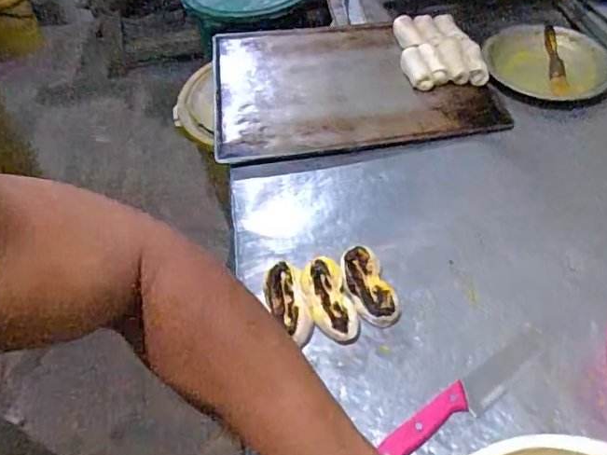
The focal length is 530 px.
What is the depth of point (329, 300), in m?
0.58
